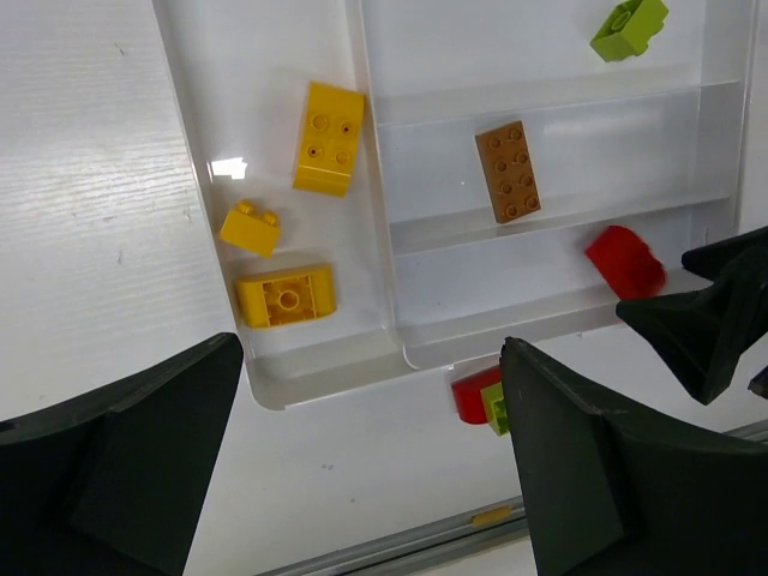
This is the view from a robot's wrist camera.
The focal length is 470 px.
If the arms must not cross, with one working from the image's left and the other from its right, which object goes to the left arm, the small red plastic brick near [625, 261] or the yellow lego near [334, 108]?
the yellow lego
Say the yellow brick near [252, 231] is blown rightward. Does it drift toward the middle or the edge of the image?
the middle
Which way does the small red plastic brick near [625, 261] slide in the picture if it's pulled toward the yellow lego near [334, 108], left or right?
left
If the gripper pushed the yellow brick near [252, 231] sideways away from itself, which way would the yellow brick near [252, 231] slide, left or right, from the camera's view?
left
